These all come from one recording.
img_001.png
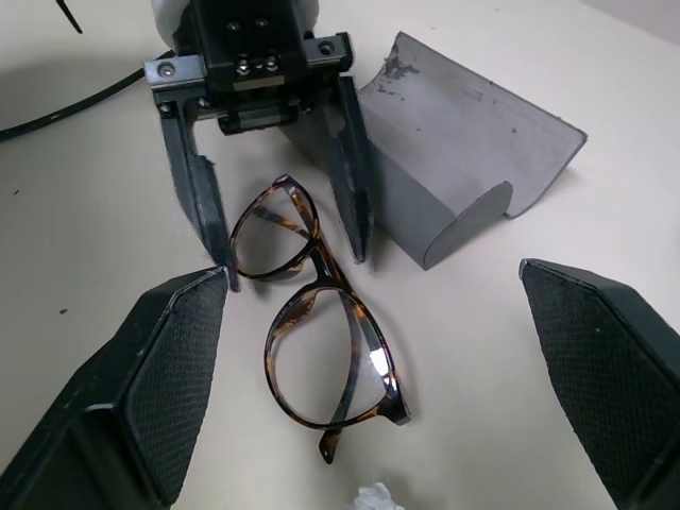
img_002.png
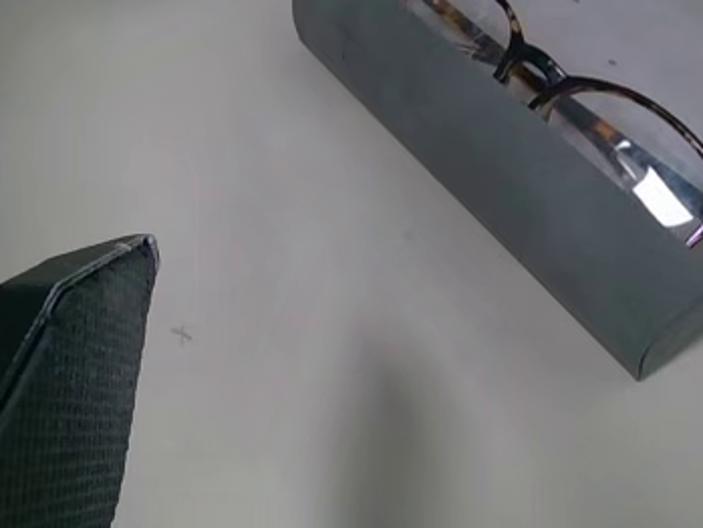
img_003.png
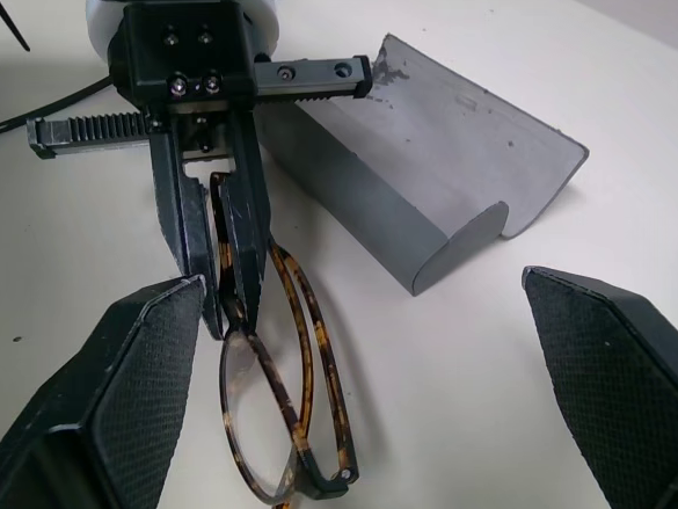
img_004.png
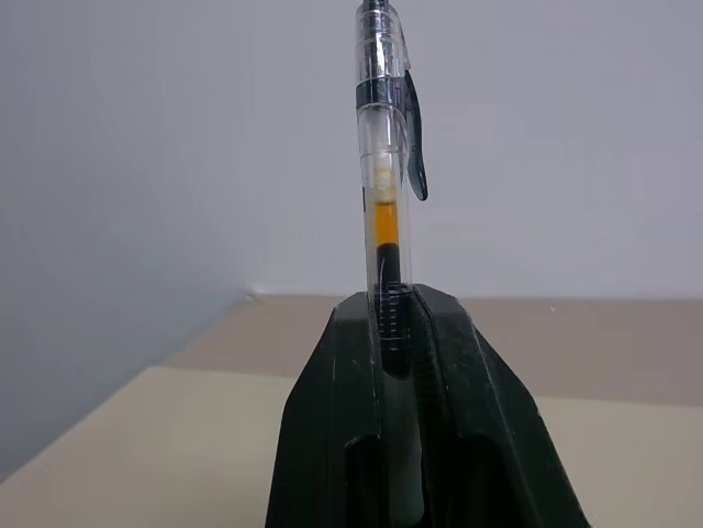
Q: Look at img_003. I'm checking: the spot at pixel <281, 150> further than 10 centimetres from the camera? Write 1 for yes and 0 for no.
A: 1
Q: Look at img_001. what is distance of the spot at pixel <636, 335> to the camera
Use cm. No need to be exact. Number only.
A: 6
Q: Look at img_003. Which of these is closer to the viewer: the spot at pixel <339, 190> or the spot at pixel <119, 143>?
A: spot at pixel <119, 143>
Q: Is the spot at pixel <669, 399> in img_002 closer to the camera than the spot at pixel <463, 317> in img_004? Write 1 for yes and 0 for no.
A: 0
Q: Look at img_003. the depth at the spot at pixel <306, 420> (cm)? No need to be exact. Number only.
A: 15
